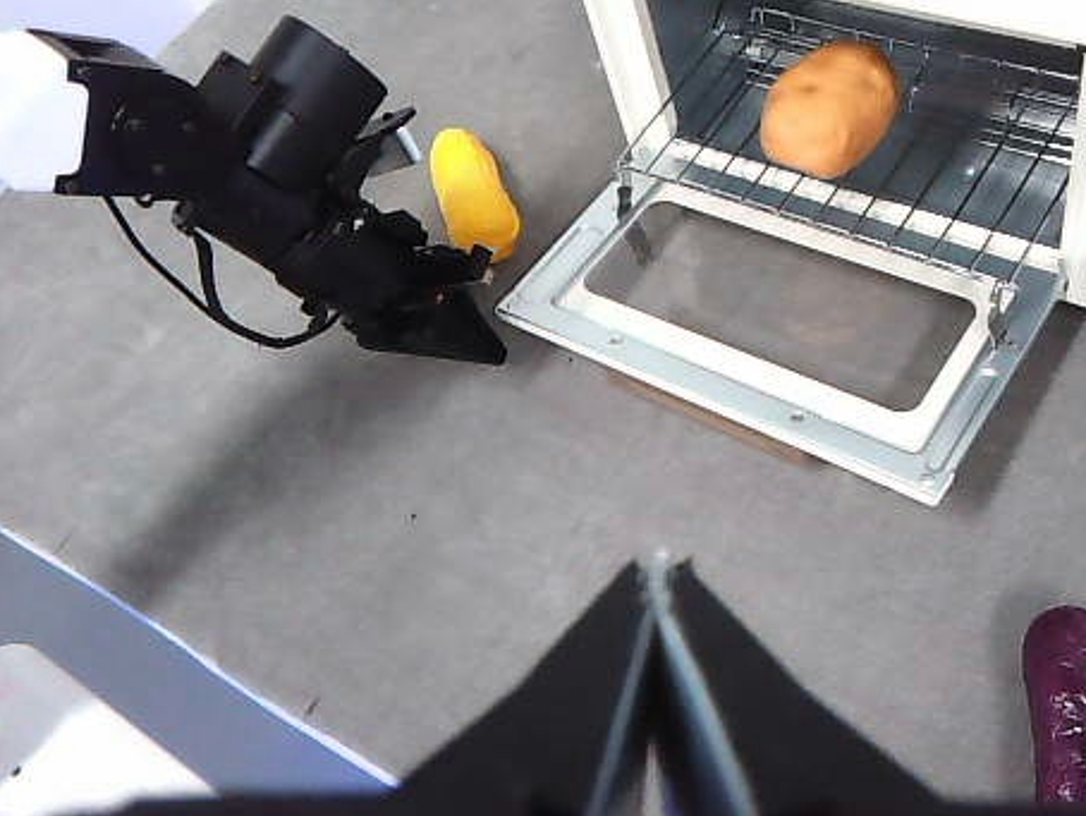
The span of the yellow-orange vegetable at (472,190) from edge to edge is 4.9 centimeters.
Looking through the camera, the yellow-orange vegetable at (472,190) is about 73.5 centimeters away.
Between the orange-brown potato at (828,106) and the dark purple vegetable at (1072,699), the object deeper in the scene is the orange-brown potato.
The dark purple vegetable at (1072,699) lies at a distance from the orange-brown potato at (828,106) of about 31.9 centimeters.
